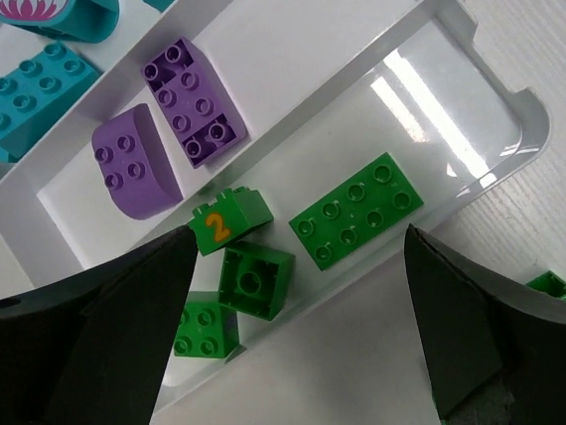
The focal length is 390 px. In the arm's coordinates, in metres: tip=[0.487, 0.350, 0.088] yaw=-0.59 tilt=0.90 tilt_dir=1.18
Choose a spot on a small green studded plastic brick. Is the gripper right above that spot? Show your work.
Small green studded plastic brick: pixel (378, 196)
Going straight down, the gripper lands at: (328, 224)
Offset right in the picture ≈ 0.025 m
Offset up in the picture ≈ 0.014 m
Picture right, in the arm's axes = (cos(yaw), sin(yaw)) = (cos(-0.59), sin(-0.59)) = (0.831, -0.556)
Picture up, in the arm's axes = (-sin(yaw), cos(yaw)) = (0.556, 0.831)
Move = offset right · picture right + offset up · picture up = 0.025 · (0.831, -0.556) + 0.014 · (0.556, 0.831) = (0.029, -0.002) m
Target = tip + move = (0.487, 0.350) + (0.029, -0.002) = (0.516, 0.348) m
Length of the move = √(0.029² + (-0.002)²) = 0.029 m
Lined up (within 0.02 m)? 0.029 ≥ 0.02, so no
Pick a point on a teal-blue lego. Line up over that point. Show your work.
Teal-blue lego: pixel (48, 82)
Going straight down, the gripper lands at: (328, 224)
Offset right in the picture ≈ -0.155 m
Offset up in the picture ≈ 0.075 m
Picture right, in the arm's axes = (cos(yaw), sin(yaw)) = (cos(-0.59), sin(-0.59)) = (0.831, -0.556)
Picture up, in the arm's axes = (-sin(yaw), cos(yaw)) = (0.556, 0.831)
Move = offset right · picture right + offset up · picture up = -0.155 · (0.831, -0.556) + 0.075 · (0.556, 0.831) = (-0.087, 0.149) m
Target = tip + move = (0.487, 0.350) + (-0.087, 0.149) = (0.400, 0.499) m
Length of the move = √((-0.087)² + 0.149²) = 0.173 m
Already lined up (within 0.02 m)? 0.173 ≥ 0.02, so no
